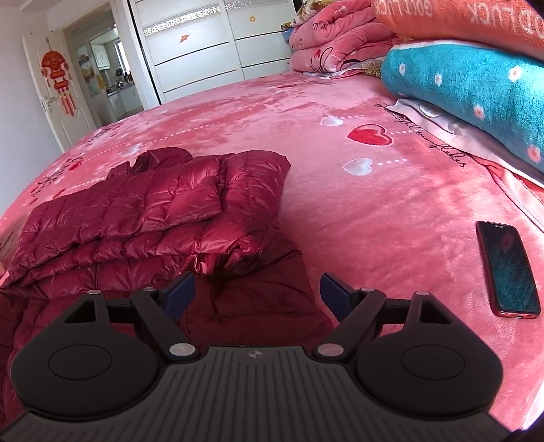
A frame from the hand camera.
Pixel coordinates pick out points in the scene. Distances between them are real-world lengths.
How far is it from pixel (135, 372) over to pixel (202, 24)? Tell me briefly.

Somewhere around 2.47 metres.

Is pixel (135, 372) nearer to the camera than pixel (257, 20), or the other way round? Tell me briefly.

The closer one is pixel (135, 372).

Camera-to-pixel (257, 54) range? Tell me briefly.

Maybe 1.84 metres.

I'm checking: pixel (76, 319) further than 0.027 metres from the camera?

Yes.

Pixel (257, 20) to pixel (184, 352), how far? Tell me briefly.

Just about 2.43 metres.

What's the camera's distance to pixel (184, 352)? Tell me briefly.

Depth: 0.06 metres.

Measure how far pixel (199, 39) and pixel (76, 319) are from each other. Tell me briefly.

Around 2.43 metres, point to point.

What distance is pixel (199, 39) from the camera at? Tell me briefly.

Somewhere near 1.70 metres.

